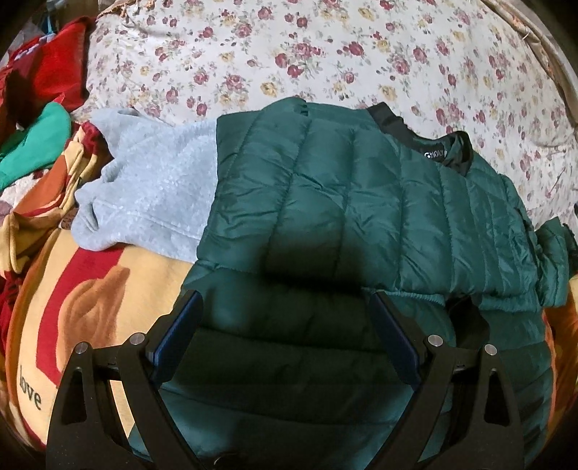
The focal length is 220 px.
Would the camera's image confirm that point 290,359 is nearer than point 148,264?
Yes

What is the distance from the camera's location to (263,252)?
0.496 ft

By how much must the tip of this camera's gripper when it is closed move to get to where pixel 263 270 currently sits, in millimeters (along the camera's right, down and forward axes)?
(-15, -12, 18)

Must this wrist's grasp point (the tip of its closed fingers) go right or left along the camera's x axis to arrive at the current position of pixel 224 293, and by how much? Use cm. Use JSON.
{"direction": "left", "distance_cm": 4.0}

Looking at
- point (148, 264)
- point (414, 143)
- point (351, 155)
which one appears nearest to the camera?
point (148, 264)

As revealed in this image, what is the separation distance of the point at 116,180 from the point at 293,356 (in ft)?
1.049

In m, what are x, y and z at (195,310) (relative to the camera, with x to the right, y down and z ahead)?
(-0.046, 0.037, 0.101)

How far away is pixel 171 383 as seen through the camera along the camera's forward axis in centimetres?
9.6

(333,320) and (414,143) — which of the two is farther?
(414,143)

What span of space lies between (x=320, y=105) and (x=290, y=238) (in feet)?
0.598

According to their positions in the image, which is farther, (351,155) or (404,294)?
(351,155)

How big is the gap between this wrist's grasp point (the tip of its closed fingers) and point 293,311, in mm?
12

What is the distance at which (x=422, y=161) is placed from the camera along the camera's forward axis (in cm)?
19.4

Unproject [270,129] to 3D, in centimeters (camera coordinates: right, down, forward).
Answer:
(-1.5, -9.9, 18.9)

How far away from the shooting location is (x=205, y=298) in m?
0.134

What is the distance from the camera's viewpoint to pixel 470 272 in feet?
0.463

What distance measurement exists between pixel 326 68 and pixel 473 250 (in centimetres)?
29.8

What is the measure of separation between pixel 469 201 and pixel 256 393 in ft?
0.866

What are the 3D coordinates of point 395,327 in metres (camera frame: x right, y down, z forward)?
(0.046, 0.039, 0.081)

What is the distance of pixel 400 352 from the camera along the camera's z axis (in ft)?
0.239

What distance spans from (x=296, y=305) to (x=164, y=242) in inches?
4.85

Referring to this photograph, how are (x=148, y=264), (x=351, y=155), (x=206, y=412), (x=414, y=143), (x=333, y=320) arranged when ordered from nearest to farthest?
1. (x=206, y=412)
2. (x=333, y=320)
3. (x=148, y=264)
4. (x=351, y=155)
5. (x=414, y=143)

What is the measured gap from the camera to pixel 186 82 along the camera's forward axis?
275mm

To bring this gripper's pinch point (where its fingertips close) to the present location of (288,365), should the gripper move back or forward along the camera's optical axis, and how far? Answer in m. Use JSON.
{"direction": "back", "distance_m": 0.019}

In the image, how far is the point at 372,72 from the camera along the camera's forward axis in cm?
24.4

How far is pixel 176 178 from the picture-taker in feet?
0.659

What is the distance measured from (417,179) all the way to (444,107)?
0.677 feet
